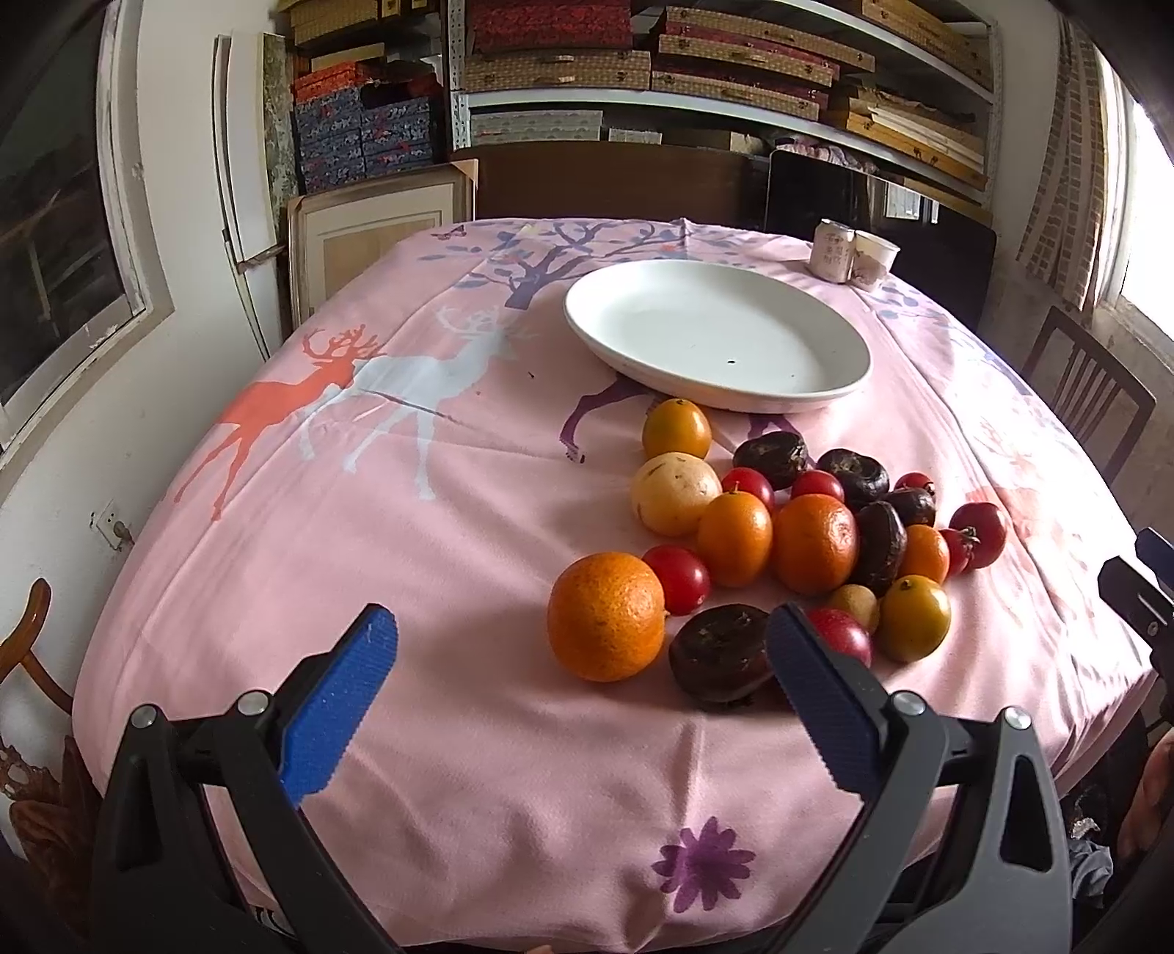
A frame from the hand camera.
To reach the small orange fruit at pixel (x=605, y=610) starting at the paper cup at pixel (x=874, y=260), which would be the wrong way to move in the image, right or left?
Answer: right
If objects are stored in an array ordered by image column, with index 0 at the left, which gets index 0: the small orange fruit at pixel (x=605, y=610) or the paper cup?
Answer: the small orange fruit
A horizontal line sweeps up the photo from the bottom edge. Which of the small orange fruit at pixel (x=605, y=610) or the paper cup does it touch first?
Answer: the small orange fruit
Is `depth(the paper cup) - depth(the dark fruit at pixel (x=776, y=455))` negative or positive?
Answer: positive
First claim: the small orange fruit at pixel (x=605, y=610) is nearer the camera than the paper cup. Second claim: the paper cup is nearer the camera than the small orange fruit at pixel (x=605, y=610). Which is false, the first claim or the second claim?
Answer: the second claim
